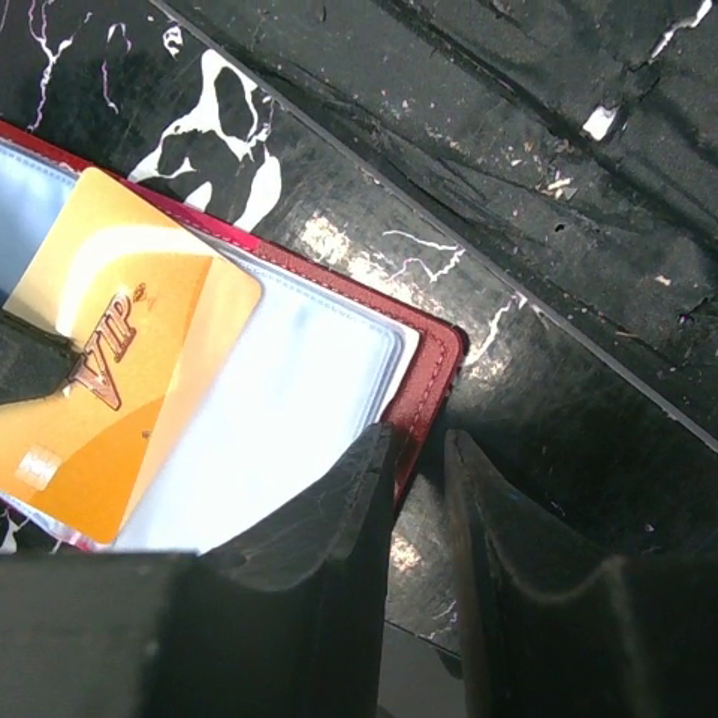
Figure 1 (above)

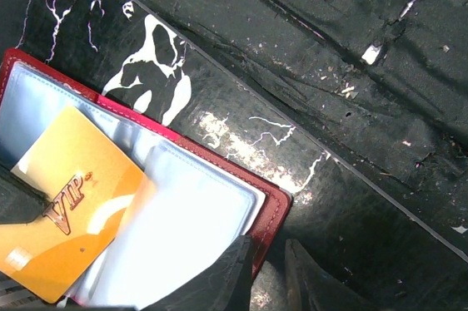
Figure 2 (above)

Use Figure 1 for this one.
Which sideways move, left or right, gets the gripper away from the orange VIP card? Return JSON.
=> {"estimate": "right"}
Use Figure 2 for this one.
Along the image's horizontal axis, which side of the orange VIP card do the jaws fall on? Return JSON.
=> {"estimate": "right"}
